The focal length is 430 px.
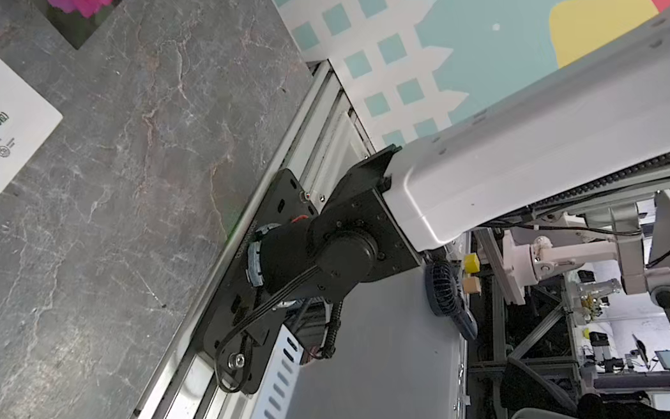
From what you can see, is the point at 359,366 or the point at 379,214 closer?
the point at 379,214

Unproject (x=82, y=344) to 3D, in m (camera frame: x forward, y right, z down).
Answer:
(0.234, -0.144, 0.072)

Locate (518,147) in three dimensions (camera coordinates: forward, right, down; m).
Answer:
(0.255, 0.105, -0.033)

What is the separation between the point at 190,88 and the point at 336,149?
0.767ft

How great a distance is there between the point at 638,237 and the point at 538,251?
2.031 feet

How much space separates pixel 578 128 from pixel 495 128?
1.64 inches

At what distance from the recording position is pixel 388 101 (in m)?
0.62

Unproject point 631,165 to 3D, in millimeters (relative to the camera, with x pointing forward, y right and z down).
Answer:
(246, 163, -22)

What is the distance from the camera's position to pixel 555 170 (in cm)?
25.4

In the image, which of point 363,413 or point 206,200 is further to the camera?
point 363,413

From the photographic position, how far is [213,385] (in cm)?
31.0

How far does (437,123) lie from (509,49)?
125 millimetres

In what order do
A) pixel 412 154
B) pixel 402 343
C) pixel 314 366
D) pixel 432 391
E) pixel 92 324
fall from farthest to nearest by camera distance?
pixel 432 391 → pixel 402 343 → pixel 314 366 → pixel 412 154 → pixel 92 324

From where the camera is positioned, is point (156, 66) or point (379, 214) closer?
point (379, 214)

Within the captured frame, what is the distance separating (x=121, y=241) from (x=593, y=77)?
286 millimetres

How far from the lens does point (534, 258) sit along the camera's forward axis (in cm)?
123.4

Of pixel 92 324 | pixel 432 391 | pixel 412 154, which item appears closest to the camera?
pixel 92 324

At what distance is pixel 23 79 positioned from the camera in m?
0.24

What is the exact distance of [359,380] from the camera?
1.584 feet

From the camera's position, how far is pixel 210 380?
30.8cm

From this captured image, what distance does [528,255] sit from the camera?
4.110 ft

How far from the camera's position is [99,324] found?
0.24 m

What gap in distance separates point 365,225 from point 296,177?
17.7 centimetres
